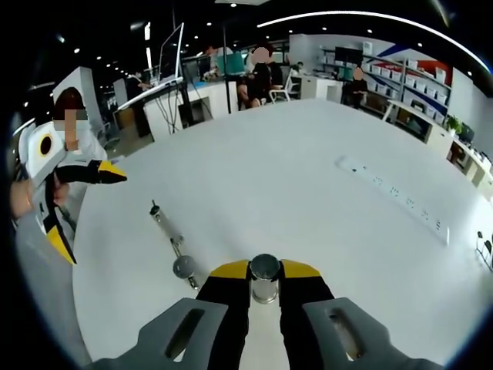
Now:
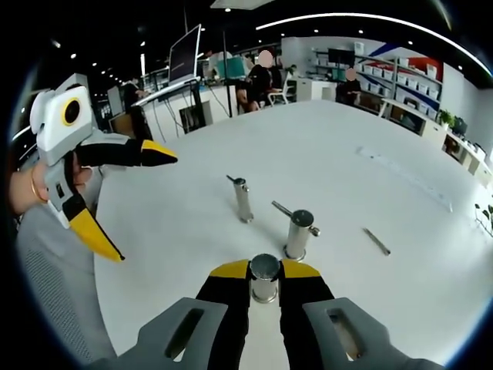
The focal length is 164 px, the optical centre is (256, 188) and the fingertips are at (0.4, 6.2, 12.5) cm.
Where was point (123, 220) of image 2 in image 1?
[105, 225]
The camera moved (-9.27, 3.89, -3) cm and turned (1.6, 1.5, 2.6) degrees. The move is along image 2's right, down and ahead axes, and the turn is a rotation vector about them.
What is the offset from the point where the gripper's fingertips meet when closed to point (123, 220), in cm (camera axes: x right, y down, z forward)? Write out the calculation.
Match in image 1: (105, 225)
Lens distortion: too large to triangulate
Depth ≈ 21.5 cm
Right of the camera ≈ -23.5 cm
Down from the camera ≈ 5.8 cm
From the fingertips = (right, down, depth) − fingertips = (-23.5, 5.8, 21.5) − (0.4, 6.2, 12.5) = (-23.9, -0.4, 9.0) cm
Between the fingers? no
